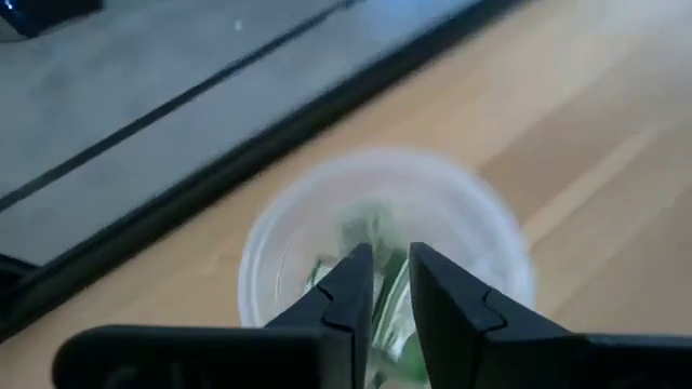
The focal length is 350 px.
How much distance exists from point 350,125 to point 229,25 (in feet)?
6.121

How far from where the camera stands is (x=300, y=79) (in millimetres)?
1548

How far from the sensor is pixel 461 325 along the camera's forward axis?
0.064 m

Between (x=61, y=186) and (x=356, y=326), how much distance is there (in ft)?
5.726

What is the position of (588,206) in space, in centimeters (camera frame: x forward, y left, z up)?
(21.9, -15.1, -0.5)

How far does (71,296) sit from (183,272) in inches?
3.00

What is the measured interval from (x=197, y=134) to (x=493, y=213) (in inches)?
59.09

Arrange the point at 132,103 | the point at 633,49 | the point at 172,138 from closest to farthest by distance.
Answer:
1. the point at 633,49
2. the point at 172,138
3. the point at 132,103

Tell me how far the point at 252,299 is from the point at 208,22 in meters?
2.102

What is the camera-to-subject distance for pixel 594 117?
25.1 cm

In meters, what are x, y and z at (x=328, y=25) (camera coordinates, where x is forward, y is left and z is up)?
(1.727, 0.105, 0.858)

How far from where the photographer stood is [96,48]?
182.8 centimetres

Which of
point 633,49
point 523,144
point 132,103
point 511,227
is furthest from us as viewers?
point 132,103

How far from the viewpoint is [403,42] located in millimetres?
288

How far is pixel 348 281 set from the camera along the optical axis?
77 mm

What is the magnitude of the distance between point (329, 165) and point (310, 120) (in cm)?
12.2

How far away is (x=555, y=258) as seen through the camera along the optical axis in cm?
20.5

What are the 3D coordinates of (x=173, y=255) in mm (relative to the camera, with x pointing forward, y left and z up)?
(235, 118, -39)

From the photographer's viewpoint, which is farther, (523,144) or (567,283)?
(523,144)

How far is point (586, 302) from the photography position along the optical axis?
0.192 metres

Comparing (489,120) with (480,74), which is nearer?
(489,120)

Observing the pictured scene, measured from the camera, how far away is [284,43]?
1689mm
